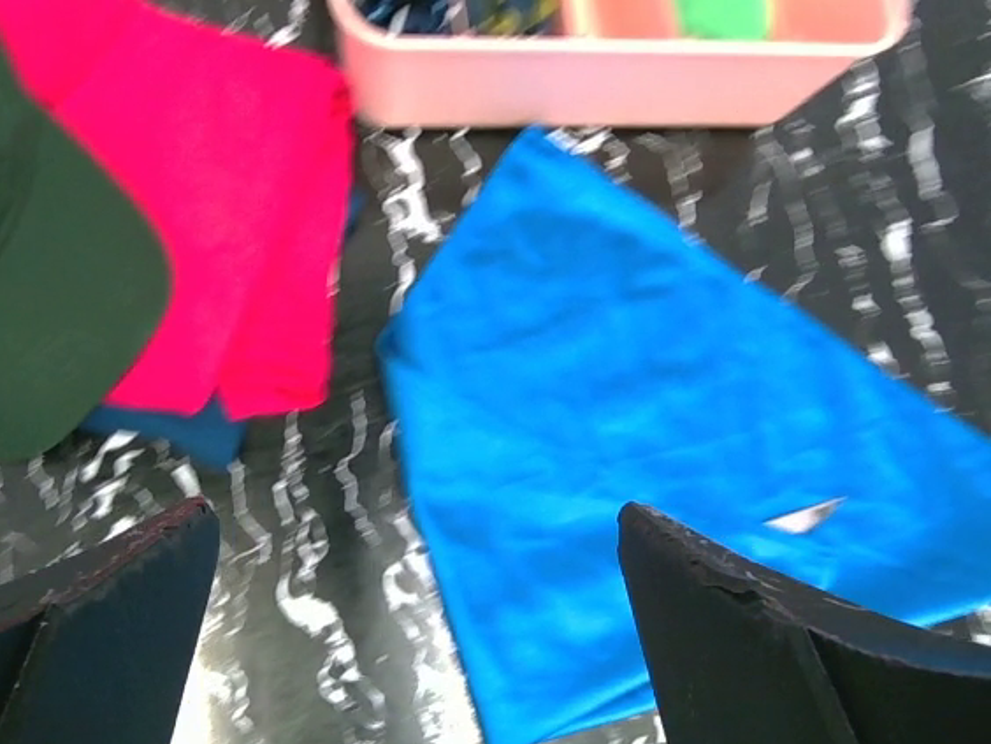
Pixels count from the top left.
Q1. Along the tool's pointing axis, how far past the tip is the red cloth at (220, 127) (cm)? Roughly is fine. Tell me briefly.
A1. 26 cm forward.

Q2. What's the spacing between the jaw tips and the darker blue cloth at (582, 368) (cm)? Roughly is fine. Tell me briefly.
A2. It measures 26 cm.

